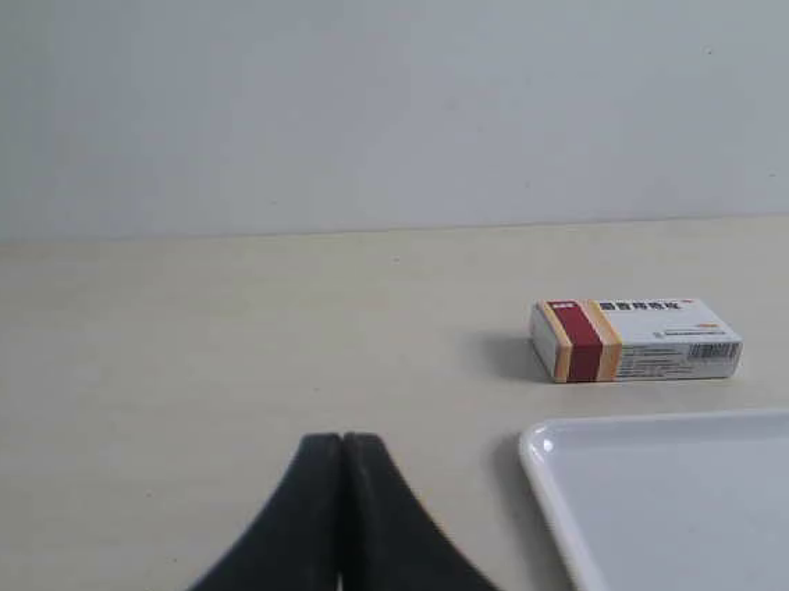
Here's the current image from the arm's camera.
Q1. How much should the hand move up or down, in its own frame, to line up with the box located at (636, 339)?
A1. down: 11.7 centimetres

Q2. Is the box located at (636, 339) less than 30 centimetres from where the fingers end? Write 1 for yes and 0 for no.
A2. 0

